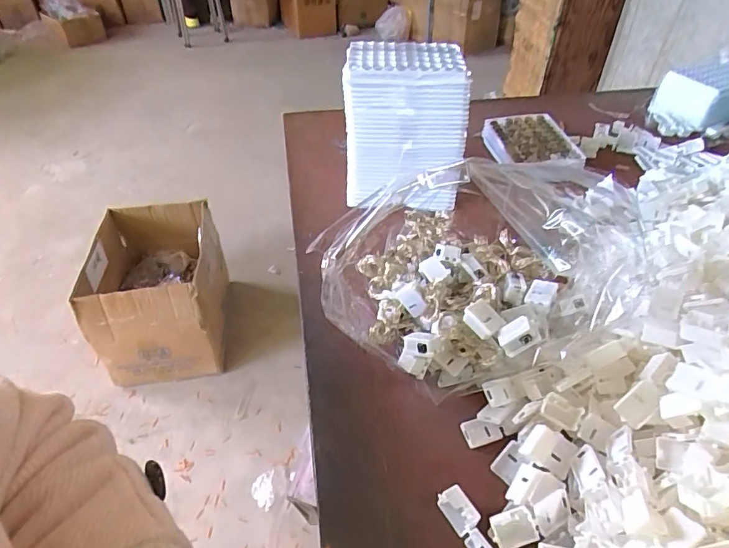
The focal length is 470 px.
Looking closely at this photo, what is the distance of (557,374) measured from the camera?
361mm

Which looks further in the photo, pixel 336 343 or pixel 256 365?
pixel 256 365

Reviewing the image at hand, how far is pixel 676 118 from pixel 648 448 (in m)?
0.618

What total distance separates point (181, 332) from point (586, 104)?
3.179 feet

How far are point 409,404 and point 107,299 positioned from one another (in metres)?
0.905

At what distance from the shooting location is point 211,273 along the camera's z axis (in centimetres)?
121.6

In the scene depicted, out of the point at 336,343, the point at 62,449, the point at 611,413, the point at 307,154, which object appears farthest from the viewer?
the point at 307,154

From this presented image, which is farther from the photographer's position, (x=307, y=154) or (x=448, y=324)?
(x=307, y=154)

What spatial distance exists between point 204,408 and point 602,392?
1058mm

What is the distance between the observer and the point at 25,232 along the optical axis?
5.316 ft

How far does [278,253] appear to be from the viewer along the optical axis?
5.357ft

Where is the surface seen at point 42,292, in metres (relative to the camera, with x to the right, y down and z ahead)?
(-1.072, 0.063, 1.576)

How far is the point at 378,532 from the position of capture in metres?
0.316

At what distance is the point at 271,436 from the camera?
1.135m

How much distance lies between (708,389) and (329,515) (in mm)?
251

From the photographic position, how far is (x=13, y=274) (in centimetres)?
158.1

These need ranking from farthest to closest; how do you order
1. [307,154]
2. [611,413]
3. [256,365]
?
[256,365] → [307,154] → [611,413]

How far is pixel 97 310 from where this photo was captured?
1.056 metres

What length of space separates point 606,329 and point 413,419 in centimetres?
16.0

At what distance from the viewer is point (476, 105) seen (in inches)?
32.18

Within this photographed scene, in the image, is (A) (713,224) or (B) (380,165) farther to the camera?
(B) (380,165)

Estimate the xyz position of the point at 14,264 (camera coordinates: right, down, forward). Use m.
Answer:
(-1.174, -0.032, 1.587)

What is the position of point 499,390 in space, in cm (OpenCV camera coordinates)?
(10.1, 8.7, 35.5)
